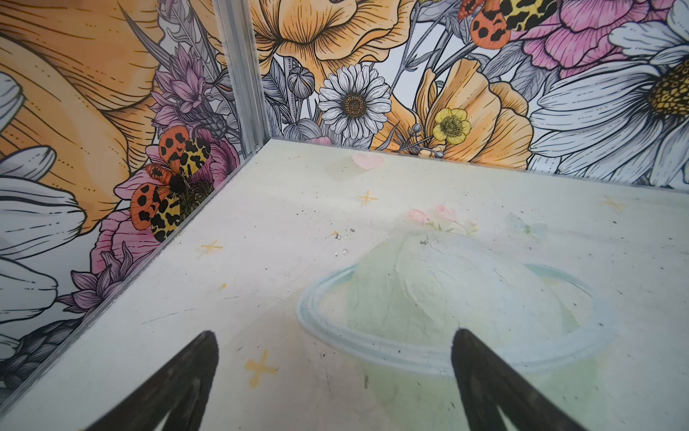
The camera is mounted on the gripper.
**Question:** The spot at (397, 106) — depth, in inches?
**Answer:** 16.2 inches

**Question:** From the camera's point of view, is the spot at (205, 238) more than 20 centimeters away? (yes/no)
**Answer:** Yes

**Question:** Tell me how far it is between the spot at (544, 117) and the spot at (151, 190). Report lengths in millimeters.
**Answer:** 559 millimeters

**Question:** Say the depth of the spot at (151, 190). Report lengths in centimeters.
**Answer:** 30.3 centimeters

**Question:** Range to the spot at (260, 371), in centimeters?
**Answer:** 17.9 centimeters

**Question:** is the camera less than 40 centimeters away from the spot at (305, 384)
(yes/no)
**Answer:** Yes

